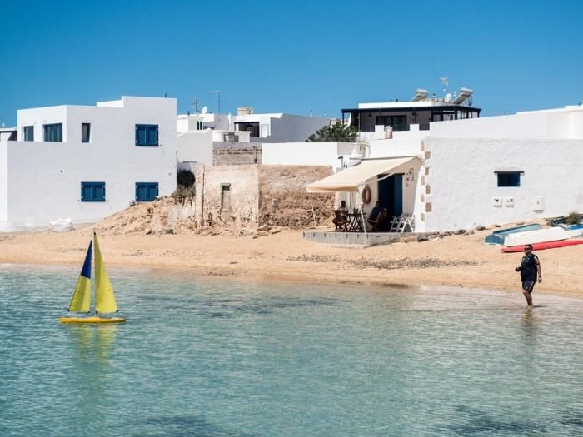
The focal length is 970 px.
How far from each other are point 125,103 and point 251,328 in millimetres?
30103

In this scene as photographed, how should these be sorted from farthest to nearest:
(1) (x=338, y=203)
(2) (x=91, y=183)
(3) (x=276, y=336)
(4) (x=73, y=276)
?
(2) (x=91, y=183) → (1) (x=338, y=203) → (4) (x=73, y=276) → (3) (x=276, y=336)

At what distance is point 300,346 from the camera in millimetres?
20489

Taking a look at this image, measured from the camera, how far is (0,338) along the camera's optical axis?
22.0m

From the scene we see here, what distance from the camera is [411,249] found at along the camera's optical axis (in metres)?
33.9

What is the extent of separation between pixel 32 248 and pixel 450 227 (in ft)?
60.1

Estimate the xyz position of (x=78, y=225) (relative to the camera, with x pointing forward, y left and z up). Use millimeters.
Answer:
(48235, 10436, -325)

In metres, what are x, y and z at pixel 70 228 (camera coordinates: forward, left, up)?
(46.90, 10.54, -0.47)

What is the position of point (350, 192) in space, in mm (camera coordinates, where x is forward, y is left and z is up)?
(39963, -2412, 1060)

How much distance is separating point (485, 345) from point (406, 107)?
53666 millimetres

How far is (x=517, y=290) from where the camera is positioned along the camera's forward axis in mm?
28175

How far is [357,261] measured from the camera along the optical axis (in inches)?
1322

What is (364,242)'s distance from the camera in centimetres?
3563

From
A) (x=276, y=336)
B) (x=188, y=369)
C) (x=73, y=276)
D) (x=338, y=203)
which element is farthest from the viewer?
(x=338, y=203)

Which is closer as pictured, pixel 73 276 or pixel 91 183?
pixel 73 276

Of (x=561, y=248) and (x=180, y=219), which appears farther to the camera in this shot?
(x=180, y=219)

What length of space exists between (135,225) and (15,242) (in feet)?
17.6

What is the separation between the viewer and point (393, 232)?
119 ft

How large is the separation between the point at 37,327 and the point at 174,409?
9187 millimetres

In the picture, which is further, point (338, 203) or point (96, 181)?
point (96, 181)

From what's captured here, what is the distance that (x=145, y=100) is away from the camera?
51.4m

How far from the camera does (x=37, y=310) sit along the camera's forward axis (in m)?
26.1

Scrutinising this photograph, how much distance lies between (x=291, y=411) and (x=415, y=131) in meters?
48.0
